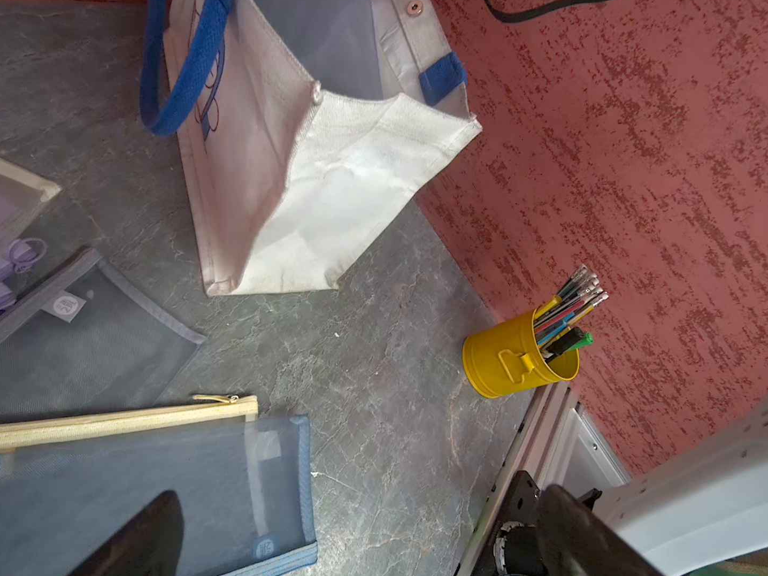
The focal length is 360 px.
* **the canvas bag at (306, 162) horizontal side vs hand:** left
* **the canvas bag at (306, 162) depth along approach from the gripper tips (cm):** 18.1
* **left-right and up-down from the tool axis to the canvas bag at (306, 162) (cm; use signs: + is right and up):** (-3.5, 5.8)
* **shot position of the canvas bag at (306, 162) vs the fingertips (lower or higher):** higher
